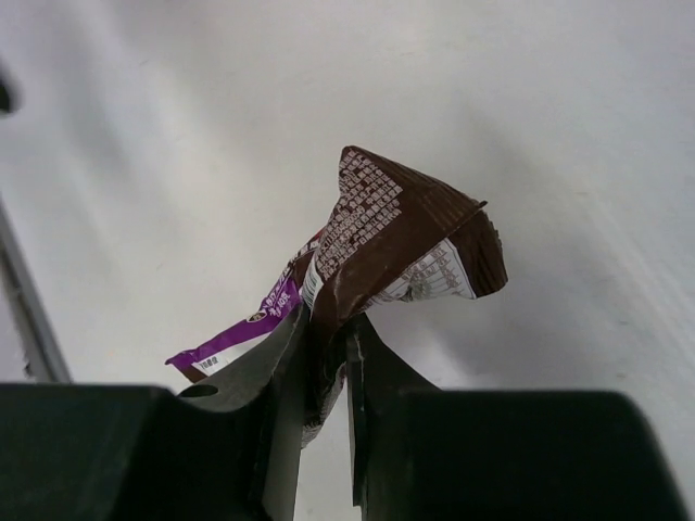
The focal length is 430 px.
What's the distance from my viewpoint to the spot at pixel x=508, y=50?
a. 196 mm
b. 107 mm
-> a
What's the distance from my viewpoint to the spot at pixel x=649, y=352?
a. 116 mm
b. 173 mm
c. 260 mm
d. 391 mm
-> b
What's the distance from my viewpoint to the spot at pixel x=532, y=126?
a. 94 mm
b. 192 mm
c. 793 mm
d. 390 mm
-> b
What's the distance from my viewpoint to the spot at pixel x=552, y=85?
a. 345 mm
b. 56 mm
c. 102 mm
d. 188 mm
-> d
What's the distance from my viewpoint to the spot at pixel x=130, y=237?
a. 1412 mm
b. 143 mm
c. 658 mm
d. 307 mm
-> d
What's the distance from my viewpoint to the spot at pixel x=244, y=186?
a. 444 mm
b. 155 mm
c. 262 mm
-> c
